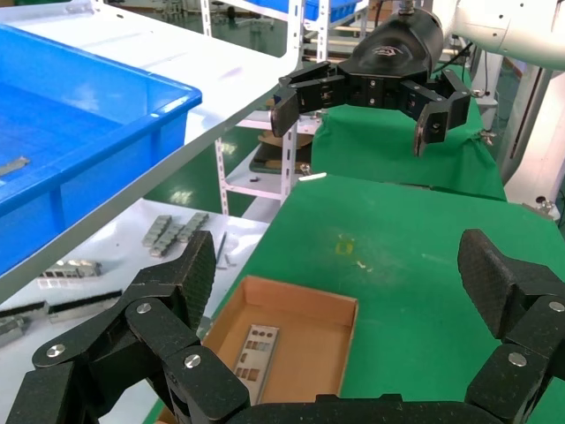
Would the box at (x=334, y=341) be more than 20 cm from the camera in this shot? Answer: Yep.
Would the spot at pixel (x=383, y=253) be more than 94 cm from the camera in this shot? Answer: Nope.
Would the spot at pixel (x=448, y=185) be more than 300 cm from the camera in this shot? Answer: Nope.
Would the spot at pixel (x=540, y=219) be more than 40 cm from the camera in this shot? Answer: Yep.
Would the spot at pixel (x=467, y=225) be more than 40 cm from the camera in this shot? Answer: Yep.
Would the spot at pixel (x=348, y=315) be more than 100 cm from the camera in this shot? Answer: Nope.
